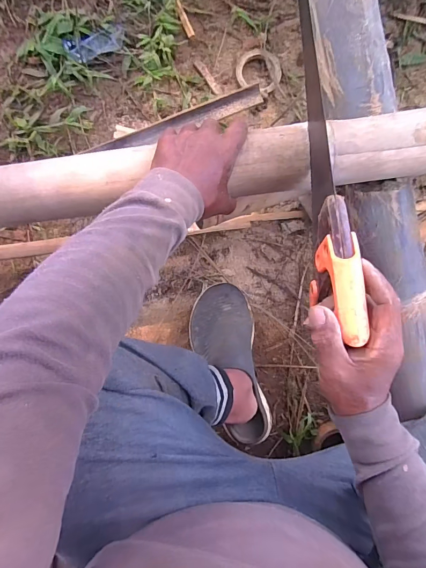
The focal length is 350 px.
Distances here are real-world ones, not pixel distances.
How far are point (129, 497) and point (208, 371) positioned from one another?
202 millimetres

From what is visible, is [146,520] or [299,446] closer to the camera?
[146,520]

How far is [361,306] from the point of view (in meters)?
0.309

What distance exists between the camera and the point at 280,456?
0.608 m

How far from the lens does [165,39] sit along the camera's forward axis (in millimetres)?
630

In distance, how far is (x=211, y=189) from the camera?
0.382 metres

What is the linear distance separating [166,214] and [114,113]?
1.382ft

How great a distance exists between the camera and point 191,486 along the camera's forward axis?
34.3 centimetres

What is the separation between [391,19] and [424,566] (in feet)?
2.852

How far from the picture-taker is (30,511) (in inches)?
6.07

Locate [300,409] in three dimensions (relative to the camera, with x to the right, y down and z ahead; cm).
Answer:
(15.6, 22.3, 61.5)

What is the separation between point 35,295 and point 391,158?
1.350 ft

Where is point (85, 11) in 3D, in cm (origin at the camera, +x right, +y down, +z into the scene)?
(-23.5, -49.9, 63.5)

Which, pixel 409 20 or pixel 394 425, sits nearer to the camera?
pixel 394 425

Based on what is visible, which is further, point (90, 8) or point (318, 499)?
point (90, 8)

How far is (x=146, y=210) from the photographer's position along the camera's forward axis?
319mm

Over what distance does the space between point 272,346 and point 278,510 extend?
314 millimetres

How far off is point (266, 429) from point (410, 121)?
485mm

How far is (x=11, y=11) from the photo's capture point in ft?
2.113

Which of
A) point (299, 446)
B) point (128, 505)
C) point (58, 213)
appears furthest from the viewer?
point (299, 446)

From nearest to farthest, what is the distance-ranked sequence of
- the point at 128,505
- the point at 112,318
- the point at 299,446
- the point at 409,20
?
the point at 112,318 → the point at 128,505 → the point at 299,446 → the point at 409,20

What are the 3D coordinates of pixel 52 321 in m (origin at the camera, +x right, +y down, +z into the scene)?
(-0.101, 0.024, 0.219)

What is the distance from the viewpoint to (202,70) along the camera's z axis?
2.143 ft
